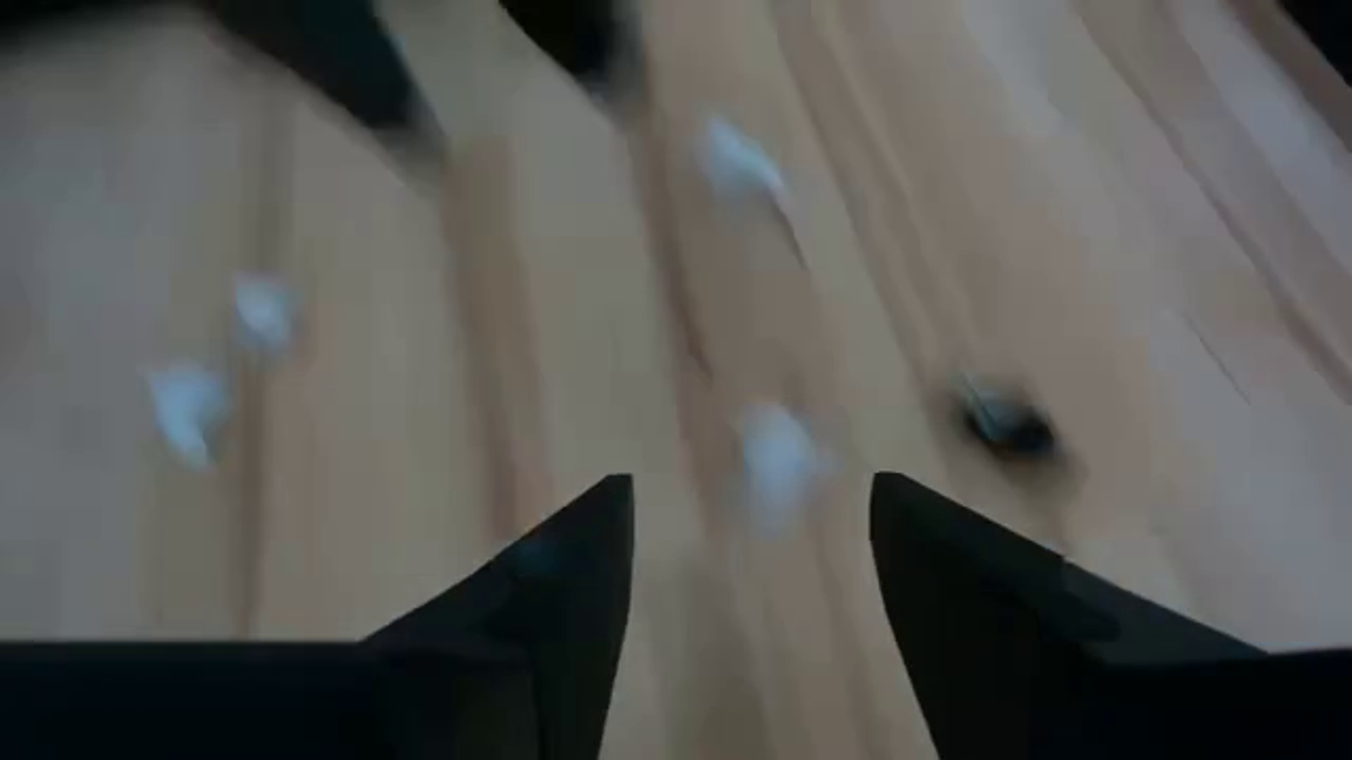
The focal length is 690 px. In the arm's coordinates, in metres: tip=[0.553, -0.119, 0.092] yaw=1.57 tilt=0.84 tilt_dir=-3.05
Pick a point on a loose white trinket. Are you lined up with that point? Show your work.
Loose white trinket: at (776, 457)
Spot straight below the gripper: (751, 598)
Error right in the picture ≈ 0.009 m
Error up in the picture ≈ 0.040 m
Picture right, in the arm's axes = (cos(yaw), sin(yaw)) = (cos(1.57), sin(1.57)) = (0.001, 1.000)
Picture up, in the arm's axes = (-sin(yaw), cos(yaw)) = (-1.000, 0.001)
Move = error right * picture right + error up * picture up = 0.009 * (0.001, 1.000) + 0.040 * (-1.000, 0.001) = (-0.040, 0.009) m
Target = tip + move = (0.553, -0.119) + (-0.040, 0.009) = (0.513, -0.110) m
Length of the move = sqrt((-0.040)^2 + 0.009^2) = 0.041 m
Lined up (within 0.02 m)? 0.041 >= 0.02, so no
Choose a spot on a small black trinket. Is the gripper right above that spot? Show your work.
Small black trinket: at (1010, 423)
Spot straight below the gripper: (751, 598)
Error right in the picture ≈ 0.078 m
Error up in the picture ≈ 0.048 m
Picture right, in the arm's axes = (cos(yaw), sin(yaw)) = (cos(1.57), sin(1.57)) = (0.001, 1.000)
Picture up, in the arm's axes = (-sin(yaw), cos(yaw)) = (-1.000, 0.001)
Move = error right * picture right + error up * picture up = 0.078 * (0.001, 1.000) + 0.048 * (-1.000, 0.001) = (-0.048, 0.078) m
Target = tip + move = (0.553, -0.119) + (-0.048, 0.078) = (0.505, -0.041) m
Length of the move = sqrt((-0.048)^2 + 0.078^2) = 0.092 m
Lined up (within 0.02 m)? 0.092 >= 0.02, so no
